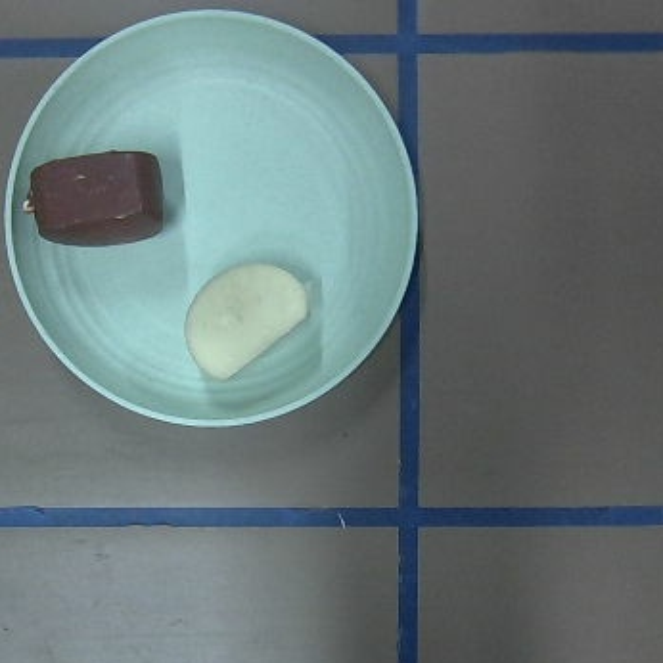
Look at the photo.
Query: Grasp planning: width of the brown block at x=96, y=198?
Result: 4.1 centimeters
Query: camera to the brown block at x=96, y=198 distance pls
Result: 37.9 centimeters
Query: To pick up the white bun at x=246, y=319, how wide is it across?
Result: 4.2 centimeters
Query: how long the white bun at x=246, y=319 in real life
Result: 6.0 centimeters
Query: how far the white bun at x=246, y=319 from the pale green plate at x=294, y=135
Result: 8.9 centimeters
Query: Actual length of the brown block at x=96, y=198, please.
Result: 5.8 centimeters
